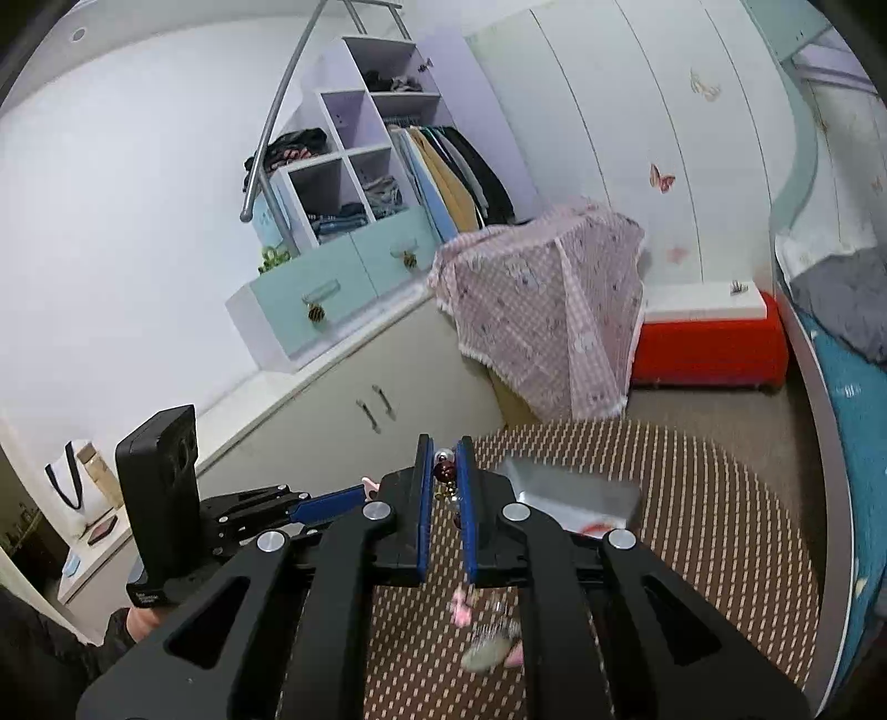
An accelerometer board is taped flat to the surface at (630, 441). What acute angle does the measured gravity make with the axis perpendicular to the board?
Approx. 0°.
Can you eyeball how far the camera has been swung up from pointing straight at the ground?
Approx. 66°.
